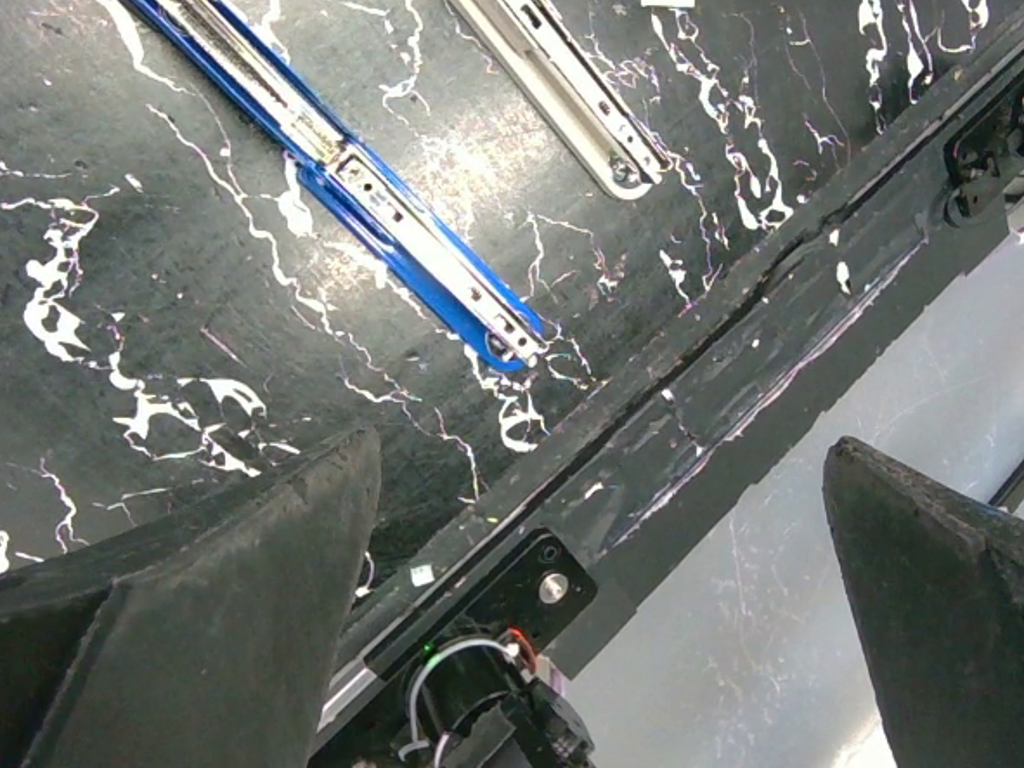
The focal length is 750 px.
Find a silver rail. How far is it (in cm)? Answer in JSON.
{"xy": [548, 58], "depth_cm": 36.0}
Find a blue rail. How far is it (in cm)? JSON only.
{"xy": [323, 162], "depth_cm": 32.0}
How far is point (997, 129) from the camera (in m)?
0.584
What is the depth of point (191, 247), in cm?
32.3
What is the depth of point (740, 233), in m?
0.485
